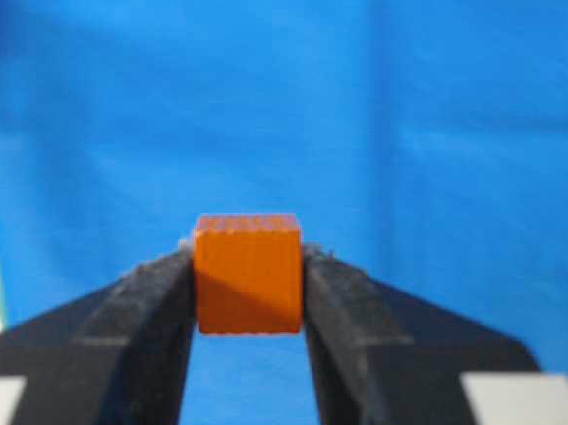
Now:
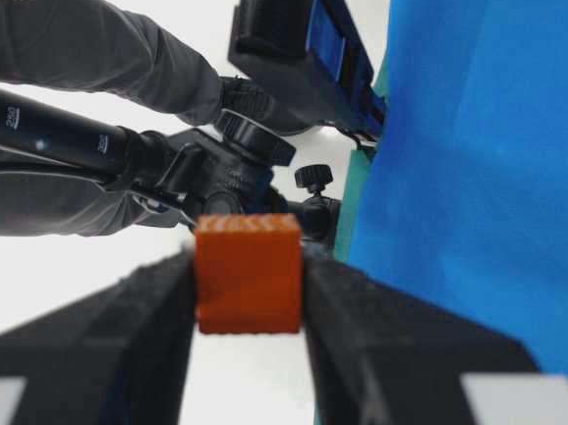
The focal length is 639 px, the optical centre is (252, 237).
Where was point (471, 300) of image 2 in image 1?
[130, 187]
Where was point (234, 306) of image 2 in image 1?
moved
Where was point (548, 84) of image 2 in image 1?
out of view
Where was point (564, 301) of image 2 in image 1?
[219, 171]
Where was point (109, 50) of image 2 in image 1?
out of view
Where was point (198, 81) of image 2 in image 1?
out of view
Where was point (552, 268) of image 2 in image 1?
[202, 138]
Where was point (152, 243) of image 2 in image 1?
out of view
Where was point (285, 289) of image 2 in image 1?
moved
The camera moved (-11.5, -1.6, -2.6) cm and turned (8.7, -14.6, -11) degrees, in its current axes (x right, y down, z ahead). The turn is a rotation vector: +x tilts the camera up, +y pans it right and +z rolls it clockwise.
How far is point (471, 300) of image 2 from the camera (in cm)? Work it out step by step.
Match in image 1: (130, 187)
Lens distortion: small
Without the rotation = (130, 187) rotated by (-8.7, 14.6, 11) degrees = (296, 278)
Disparity in x = 296 - 471 = -175 px
Pixels from centre = 296 - 252 = 44 px
Depth = (focal length * move right - pixels from centre * move ahead) / disparity = (639 * (-11.5) - 44 * (-2.6)) / (-175) = (-7348.5 - (-114.4)) / (-175) = -7234.1 / (-175) = 41.3 cm
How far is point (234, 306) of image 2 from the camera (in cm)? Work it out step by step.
Match in image 1: it moved, so can't triangulate
Depth by eye ~ 15.0 cm
